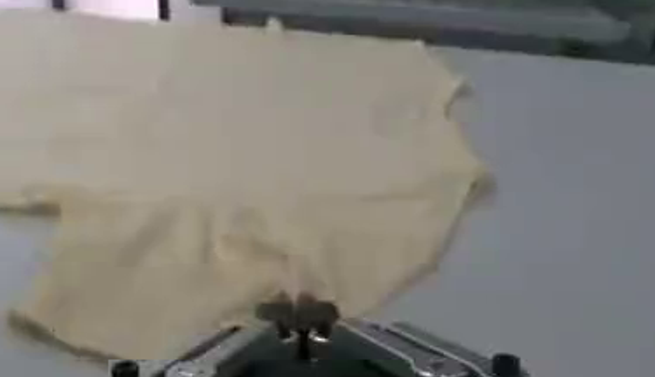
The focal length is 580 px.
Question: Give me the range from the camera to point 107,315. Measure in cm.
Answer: approx. 25.0 cm

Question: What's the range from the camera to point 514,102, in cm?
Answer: approx. 53.4 cm

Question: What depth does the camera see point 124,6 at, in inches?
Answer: approx. 73.2 in

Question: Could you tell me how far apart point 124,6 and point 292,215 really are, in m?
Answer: approx. 1.769 m

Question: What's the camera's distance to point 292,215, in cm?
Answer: approx. 33.5 cm

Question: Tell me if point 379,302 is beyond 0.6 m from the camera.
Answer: no

